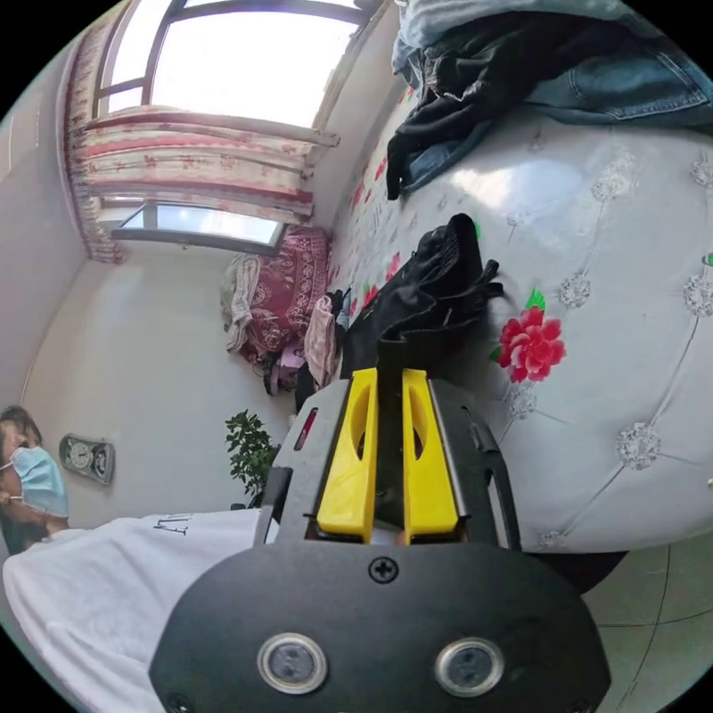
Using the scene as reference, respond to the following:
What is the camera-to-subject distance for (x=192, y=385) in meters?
1.643

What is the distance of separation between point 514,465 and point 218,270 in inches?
98.95

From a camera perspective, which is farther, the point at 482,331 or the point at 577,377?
the point at 482,331

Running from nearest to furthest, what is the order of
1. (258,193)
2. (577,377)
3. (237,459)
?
1. (577,377)
2. (237,459)
3. (258,193)

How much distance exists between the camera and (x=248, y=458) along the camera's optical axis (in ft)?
3.847

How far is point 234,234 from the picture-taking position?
1.737 meters

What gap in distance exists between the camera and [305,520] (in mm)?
58

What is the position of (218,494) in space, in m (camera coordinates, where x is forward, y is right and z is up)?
(1.416, -0.965, -0.916)

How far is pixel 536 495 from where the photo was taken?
0.168m

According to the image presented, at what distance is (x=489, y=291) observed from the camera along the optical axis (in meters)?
0.277

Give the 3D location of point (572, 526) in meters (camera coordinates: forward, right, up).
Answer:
(0.128, 0.181, -0.140)

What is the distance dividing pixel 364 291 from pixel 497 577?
0.850 metres

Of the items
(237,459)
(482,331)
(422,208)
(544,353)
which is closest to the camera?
(544,353)

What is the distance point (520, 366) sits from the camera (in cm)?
22.4

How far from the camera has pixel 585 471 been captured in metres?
0.131

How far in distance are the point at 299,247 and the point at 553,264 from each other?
193.2 centimetres

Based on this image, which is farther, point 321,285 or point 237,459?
point 321,285

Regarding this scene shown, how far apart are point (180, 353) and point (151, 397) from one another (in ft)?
1.324

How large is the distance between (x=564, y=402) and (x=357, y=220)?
1298 millimetres

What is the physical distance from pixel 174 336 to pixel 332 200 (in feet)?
5.348

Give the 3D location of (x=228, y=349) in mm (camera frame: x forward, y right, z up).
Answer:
(1814, -991, 64)

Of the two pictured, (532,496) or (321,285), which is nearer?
(532,496)

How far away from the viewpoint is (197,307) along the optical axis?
1.878 metres
